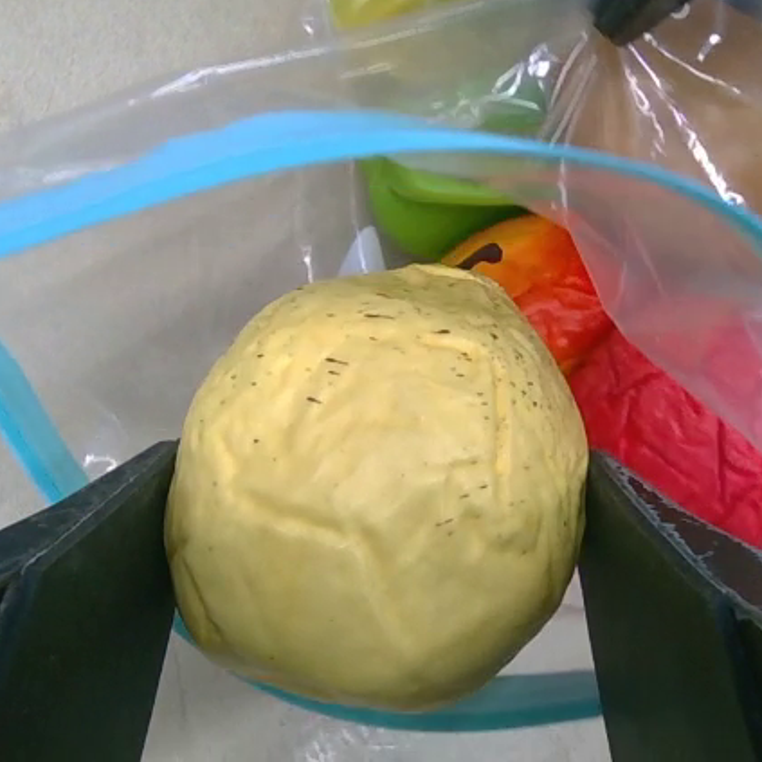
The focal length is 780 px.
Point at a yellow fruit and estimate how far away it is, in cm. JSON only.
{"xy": [371, 526], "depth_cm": 10.6}
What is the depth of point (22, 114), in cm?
22.3
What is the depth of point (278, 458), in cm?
11.2
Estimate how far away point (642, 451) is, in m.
0.188
